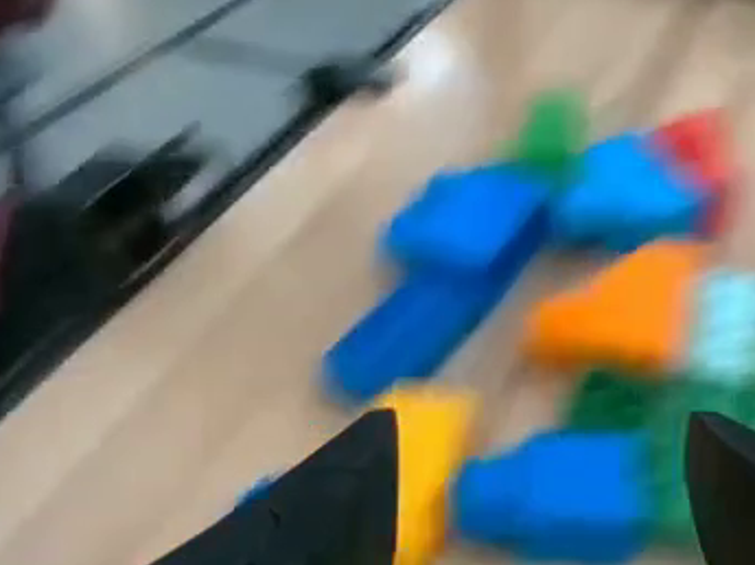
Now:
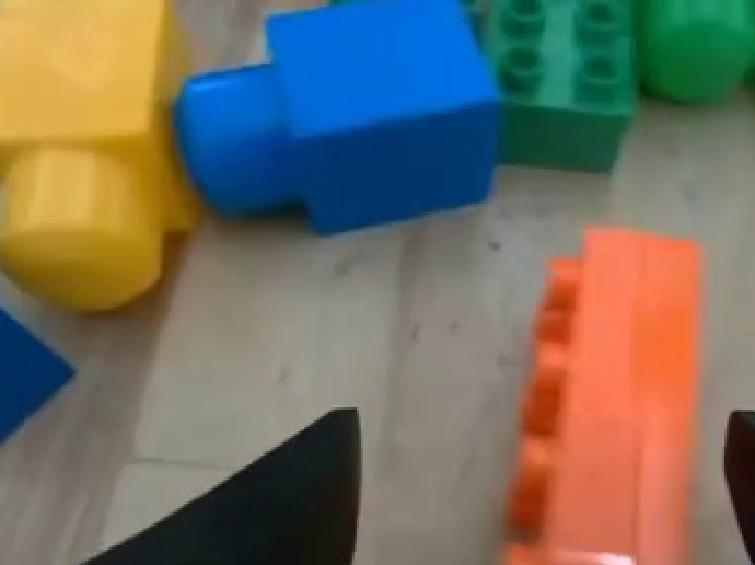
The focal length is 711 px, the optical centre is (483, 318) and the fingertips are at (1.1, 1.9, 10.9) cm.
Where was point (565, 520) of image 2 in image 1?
out of view
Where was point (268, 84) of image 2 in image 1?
[512, 475]
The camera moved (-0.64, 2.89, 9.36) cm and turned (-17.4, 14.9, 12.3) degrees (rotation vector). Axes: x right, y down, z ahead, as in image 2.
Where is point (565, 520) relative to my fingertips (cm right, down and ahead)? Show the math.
Same point in image 1: out of view, so can't triangulate
Depth by eye ≈ 10.2 cm
Right of the camera = (x − centre x) × depth / focal length = (565 − 483) × 10.2 / 711 = 1.2 cm
Down from the camera = (y − centre y) × depth / focal length = (520 − 318) × 10.2 / 711 = 2.9 cm
Offset = (right, down, depth) − fingertips = (1.2, 2.9, 10.2) − (1.1, 1.9, 10.9) = (0.1, 1.0, -0.7) cm
Between the fingers? yes
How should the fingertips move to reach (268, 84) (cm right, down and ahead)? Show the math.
Same point in image 1: (512, 475)
Lens distortion: small
Corrected for the turn = (512, 475) rotated by (17.4, -14.9, -12.3) degrees = (336, 268)
Shift in y = 268 − 84 = 184 px
Pixels from centre = 268 − 318 = -50 px
Depth = (focal length × move down − pixels from centre × move ahead) / shift = (711 × 2.89 − (-50) × 9.36) / 184 = (2054.79 − (-468)) / 184 = 2522.79 / 184 = 13.7 cm
Right of the camera = (x − centre x) × depth / focal length = (268 − 483) × 13.7 / 711 = -4.1 cm
Down from the camera = (y − centre y) × depth / focal length = (84 − 318) × 13.7 / 711 = -4.5 cm
Offset = (right, down, depth) − fingertips = (-4.1, -4.5, 13.7) − (1.1, 1.9, 10.9) = (-5.2, -6.4, 2.8) cm
Between the fingers? no
